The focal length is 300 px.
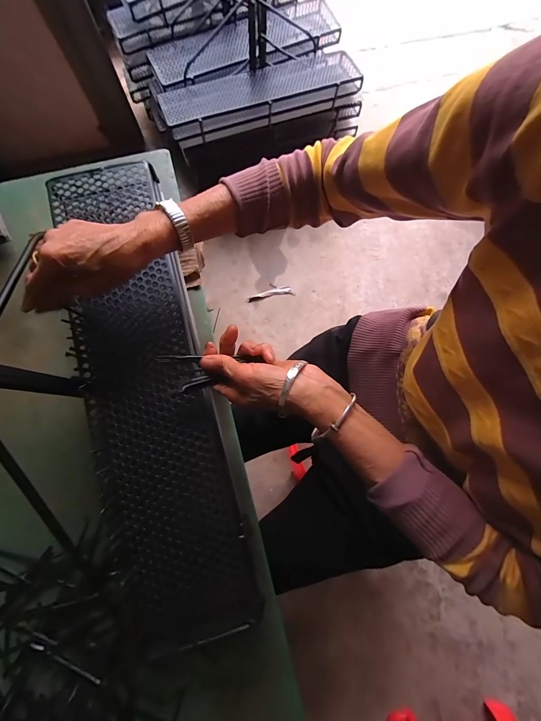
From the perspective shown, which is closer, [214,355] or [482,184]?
[482,184]

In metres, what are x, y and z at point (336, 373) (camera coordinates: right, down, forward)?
(0.103, 0.020, 0.464)

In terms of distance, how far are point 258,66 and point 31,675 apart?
146.2 centimetres

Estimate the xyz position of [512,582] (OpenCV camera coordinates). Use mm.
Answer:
(196, 179, 240)

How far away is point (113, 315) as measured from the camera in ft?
1.256

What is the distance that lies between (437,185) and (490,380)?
15.6 cm

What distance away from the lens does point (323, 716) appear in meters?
0.953

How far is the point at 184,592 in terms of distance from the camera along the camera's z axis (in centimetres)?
33.0

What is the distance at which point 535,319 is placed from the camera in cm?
18.7

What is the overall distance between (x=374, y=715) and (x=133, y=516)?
45.45 inches

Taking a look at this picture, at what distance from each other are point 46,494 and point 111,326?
0.788ft

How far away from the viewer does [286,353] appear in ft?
3.541

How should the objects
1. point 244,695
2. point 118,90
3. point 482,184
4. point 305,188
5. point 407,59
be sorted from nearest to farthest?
point 482,184 < point 305,188 < point 244,695 < point 118,90 < point 407,59

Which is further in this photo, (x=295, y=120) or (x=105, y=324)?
(x=295, y=120)

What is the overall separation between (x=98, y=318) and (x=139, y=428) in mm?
152

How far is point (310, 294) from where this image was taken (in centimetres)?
112.7

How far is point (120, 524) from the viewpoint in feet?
1.087

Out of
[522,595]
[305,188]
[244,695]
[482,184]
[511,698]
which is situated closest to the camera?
[482,184]

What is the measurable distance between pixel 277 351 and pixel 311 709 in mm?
1153

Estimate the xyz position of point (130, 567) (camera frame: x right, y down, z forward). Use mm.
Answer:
(-152, 225, 323)

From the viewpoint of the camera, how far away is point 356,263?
3.841 feet

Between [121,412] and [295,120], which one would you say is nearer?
[121,412]

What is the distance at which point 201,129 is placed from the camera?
88.7 centimetres
